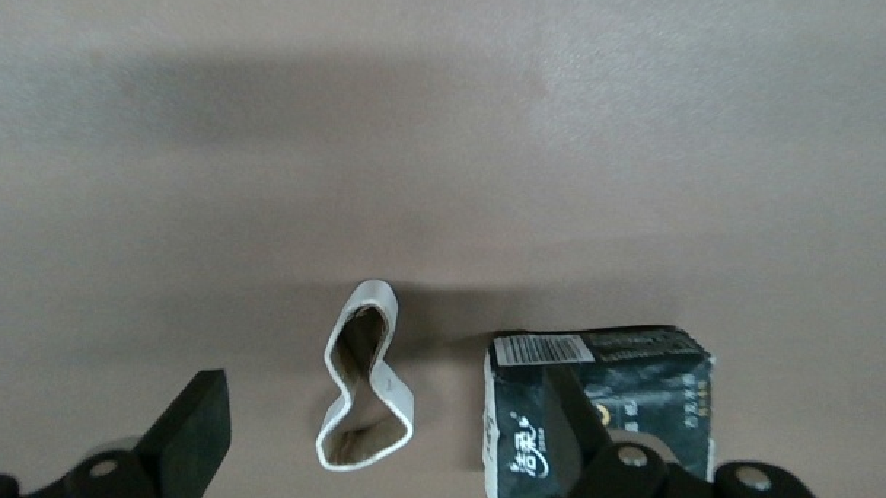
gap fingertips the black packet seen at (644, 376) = 82 mm.
